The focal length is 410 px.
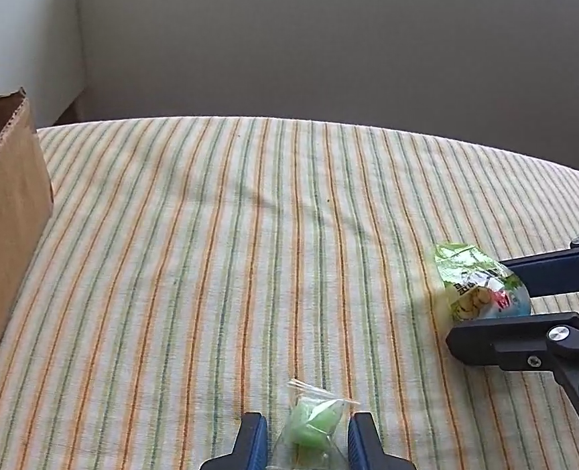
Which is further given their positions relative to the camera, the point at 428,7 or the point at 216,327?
the point at 428,7

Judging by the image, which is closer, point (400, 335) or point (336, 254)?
point (400, 335)

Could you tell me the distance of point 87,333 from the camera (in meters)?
0.137

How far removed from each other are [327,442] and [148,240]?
11.4cm

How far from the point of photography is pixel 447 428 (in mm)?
122

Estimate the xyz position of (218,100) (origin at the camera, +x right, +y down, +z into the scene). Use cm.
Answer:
(-11.9, -23.4, 67.4)

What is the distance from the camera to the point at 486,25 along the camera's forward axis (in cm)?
58.1

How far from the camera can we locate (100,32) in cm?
56.9

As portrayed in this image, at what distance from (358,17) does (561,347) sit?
0.619 m

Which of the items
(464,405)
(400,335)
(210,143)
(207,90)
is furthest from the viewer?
(207,90)

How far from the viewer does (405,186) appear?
8.77 inches

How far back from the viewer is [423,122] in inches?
28.13

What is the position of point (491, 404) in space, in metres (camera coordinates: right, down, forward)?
(0.075, 0.059, 0.129)

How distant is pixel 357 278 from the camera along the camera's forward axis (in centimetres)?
16.8

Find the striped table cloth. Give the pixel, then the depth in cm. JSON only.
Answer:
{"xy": [215, 249], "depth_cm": 17.2}

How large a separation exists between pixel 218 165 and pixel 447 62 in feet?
1.899

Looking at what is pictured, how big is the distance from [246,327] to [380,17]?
0.605 m

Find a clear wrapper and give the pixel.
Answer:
[313,423]

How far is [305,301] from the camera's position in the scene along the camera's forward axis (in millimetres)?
157
